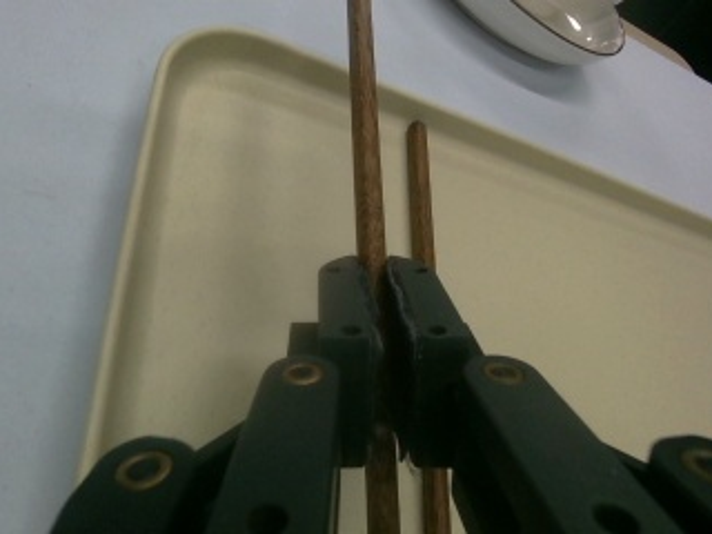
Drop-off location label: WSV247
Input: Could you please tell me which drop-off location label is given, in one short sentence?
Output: The drop-off location label is WSV247.
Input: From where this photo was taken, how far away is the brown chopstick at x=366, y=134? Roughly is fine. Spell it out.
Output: twelve centimetres
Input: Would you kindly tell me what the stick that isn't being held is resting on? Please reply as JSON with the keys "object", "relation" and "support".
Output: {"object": "stick", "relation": "on", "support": "tray"}
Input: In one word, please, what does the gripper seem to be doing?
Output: Grasping
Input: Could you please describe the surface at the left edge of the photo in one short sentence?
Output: It is a plain, pale surface with a slightly bluish-white look.
